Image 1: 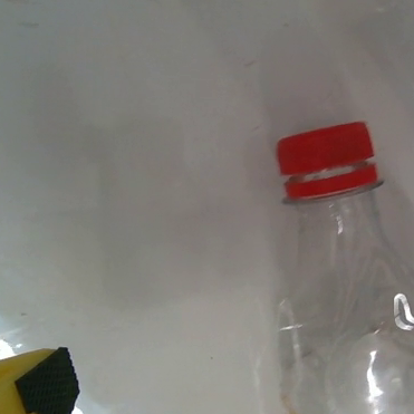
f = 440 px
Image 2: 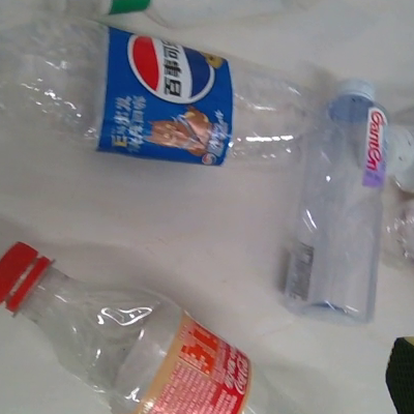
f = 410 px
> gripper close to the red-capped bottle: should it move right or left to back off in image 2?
Right.
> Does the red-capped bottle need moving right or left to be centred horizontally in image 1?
Left.
